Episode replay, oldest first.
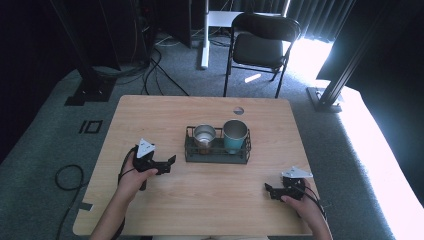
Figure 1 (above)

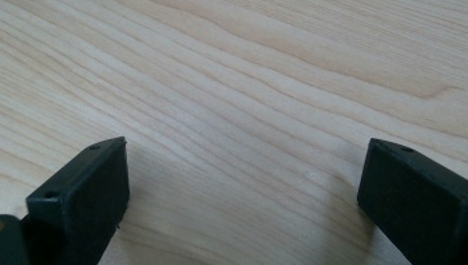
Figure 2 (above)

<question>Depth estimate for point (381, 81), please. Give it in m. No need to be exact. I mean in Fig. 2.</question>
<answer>0.13</answer>
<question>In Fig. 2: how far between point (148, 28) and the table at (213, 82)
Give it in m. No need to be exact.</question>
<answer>0.05</answer>
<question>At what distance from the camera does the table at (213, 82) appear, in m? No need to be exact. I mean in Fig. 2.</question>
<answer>0.13</answer>
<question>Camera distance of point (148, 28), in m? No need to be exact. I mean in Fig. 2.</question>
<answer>0.14</answer>
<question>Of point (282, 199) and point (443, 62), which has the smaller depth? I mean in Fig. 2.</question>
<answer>point (282, 199)</answer>
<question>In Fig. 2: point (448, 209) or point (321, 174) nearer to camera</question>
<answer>point (448, 209)</answer>
